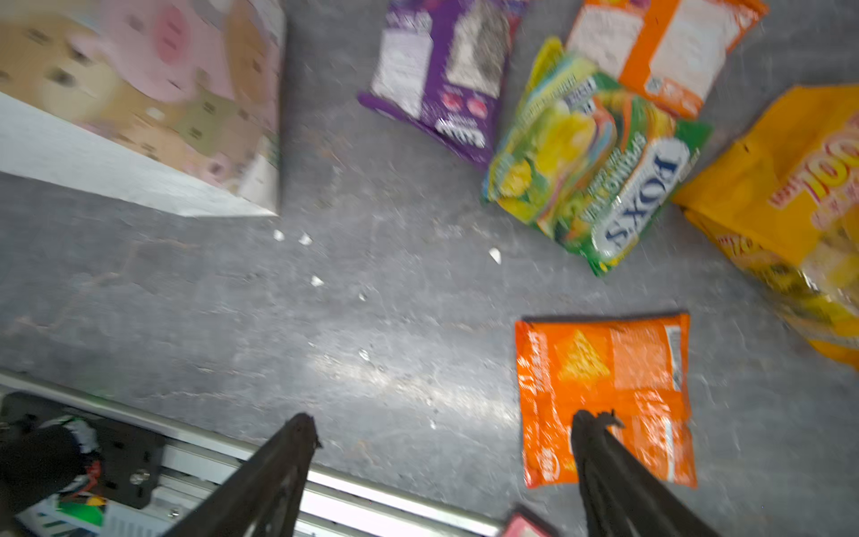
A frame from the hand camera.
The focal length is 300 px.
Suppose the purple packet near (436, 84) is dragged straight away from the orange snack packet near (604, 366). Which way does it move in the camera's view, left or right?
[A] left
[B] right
A
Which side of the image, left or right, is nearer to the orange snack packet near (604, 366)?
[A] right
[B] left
A
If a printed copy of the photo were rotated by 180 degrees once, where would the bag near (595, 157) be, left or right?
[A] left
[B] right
A
